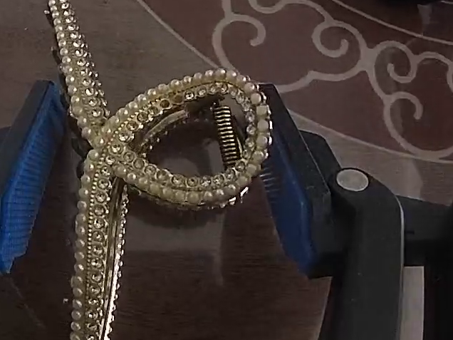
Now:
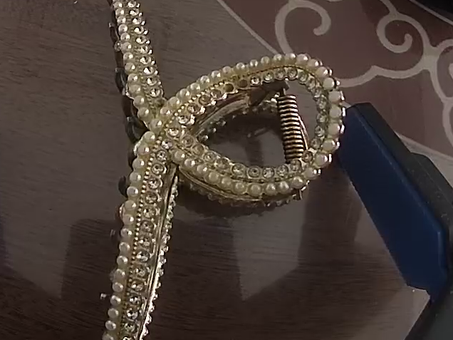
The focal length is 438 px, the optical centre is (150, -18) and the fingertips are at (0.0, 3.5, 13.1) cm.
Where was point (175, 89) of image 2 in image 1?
[116, 107]
